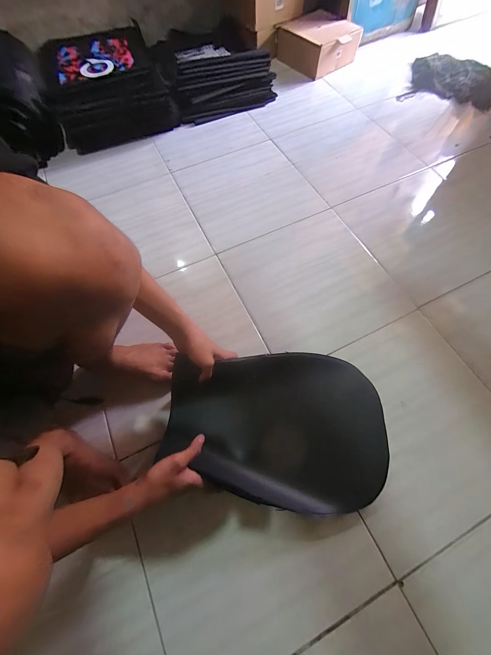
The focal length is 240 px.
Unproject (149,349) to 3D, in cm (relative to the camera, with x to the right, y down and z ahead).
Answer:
(-22.3, 5.1, 56.3)

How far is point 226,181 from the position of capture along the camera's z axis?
0.821 meters

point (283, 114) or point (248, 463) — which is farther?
point (283, 114)

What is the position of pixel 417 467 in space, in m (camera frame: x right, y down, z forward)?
(0.349, 0.285, 0.493)

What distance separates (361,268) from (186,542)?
0.744 metres

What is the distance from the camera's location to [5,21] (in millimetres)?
857

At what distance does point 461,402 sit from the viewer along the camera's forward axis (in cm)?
54.3

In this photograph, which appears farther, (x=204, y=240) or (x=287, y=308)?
(x=204, y=240)

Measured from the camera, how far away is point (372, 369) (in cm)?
56.2

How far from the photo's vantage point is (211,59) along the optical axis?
2.944 feet

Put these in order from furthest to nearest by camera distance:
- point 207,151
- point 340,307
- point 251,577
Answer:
point 207,151 → point 340,307 → point 251,577

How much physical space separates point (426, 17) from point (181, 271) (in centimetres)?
169.6

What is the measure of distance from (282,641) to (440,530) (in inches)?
13.35

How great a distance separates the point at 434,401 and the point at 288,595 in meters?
0.473

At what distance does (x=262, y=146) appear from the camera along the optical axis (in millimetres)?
864

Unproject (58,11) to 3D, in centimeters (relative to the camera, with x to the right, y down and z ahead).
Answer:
(-68.5, -115.4, 88.8)

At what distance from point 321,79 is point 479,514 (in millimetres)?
1554

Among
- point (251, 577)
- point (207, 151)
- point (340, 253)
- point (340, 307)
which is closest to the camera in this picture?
point (251, 577)

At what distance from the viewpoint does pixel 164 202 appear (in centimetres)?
78.7

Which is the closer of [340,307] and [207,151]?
[340,307]

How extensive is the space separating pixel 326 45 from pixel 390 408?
1.351 metres

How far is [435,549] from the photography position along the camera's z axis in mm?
444

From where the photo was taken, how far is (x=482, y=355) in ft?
1.910
